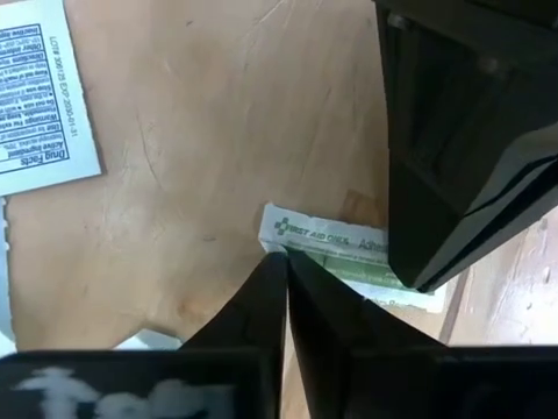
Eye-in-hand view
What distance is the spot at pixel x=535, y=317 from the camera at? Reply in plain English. Relative to the camera, the spot at pixel x=535, y=317 sits at a depth of 12.4 centimetres.
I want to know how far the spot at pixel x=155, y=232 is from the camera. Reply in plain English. The depth of the spot at pixel x=155, y=232 is 10.1 centimetres.
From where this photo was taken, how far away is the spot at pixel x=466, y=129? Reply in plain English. The spot at pixel x=466, y=129 appears at a camera distance of 7.4 centimetres.
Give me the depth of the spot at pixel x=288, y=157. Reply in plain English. The camera sees the spot at pixel x=288, y=157 at a depth of 10.7 centimetres.
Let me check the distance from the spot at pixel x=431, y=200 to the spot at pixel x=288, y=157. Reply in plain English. The distance separating the spot at pixel x=431, y=200 and the spot at pixel x=288, y=157 is roughly 3.9 centimetres.
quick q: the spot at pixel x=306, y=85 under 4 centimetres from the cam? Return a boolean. False
